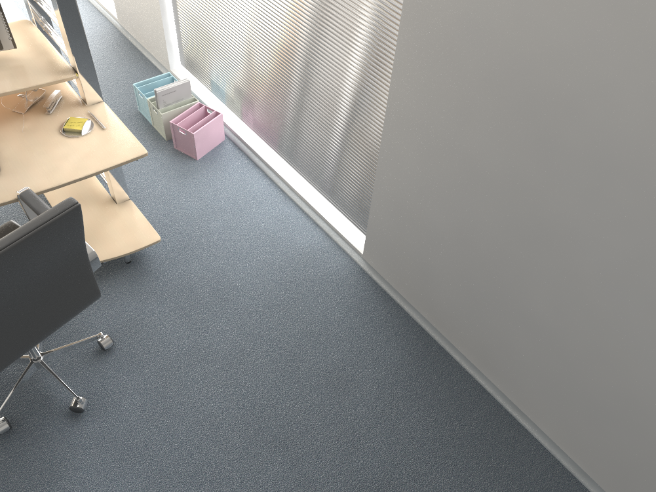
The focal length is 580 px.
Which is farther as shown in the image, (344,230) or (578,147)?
(344,230)

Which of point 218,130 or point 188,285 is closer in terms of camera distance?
point 188,285

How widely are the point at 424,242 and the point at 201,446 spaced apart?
4.03ft

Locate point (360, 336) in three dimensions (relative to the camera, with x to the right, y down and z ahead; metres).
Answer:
(0.15, 0.42, 2.68)

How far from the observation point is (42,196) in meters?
3.14

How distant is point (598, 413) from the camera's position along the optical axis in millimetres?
2080

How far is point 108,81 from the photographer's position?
12.7 feet

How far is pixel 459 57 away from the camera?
1861 mm

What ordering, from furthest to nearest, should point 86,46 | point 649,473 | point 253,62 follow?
point 253,62 > point 86,46 > point 649,473

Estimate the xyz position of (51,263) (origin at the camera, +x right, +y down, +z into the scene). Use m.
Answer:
(-0.86, 0.05, 1.80)

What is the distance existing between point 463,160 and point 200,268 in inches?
56.7

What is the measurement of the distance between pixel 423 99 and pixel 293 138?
117 centimetres

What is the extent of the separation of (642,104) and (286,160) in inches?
83.5

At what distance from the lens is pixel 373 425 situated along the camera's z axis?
2397 millimetres

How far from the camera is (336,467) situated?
7.46 ft

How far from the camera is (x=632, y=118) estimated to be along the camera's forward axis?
1493 millimetres

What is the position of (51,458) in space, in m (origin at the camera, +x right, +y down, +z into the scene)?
(-1.06, 0.82, 2.23)

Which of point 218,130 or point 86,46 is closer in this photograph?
point 86,46

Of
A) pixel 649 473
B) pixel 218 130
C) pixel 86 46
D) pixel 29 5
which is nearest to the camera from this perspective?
pixel 649 473

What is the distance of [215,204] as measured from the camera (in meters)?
3.18

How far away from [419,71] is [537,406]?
140 centimetres

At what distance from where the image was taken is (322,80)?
2.66 meters

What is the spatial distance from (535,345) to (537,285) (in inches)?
11.2
